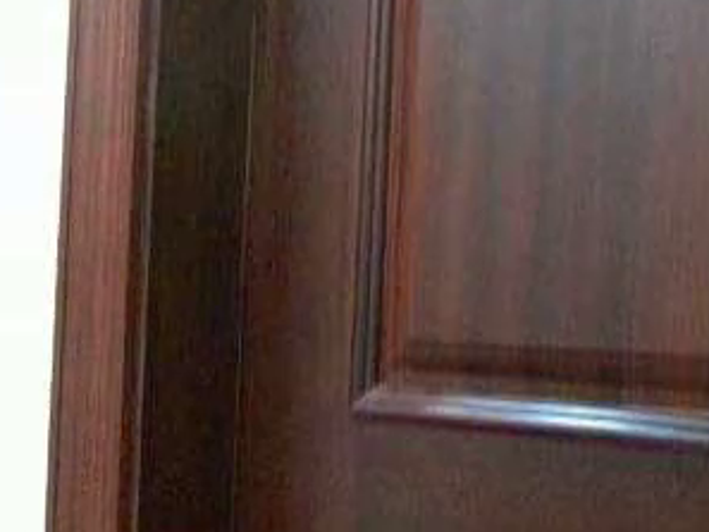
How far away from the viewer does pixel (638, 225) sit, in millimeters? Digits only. 515
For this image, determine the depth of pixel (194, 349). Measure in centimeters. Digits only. 66.0
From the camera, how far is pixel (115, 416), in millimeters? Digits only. 614
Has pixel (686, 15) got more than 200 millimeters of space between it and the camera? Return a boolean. True
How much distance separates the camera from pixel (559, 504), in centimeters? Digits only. 53.1
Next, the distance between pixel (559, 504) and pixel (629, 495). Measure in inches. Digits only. 2.0
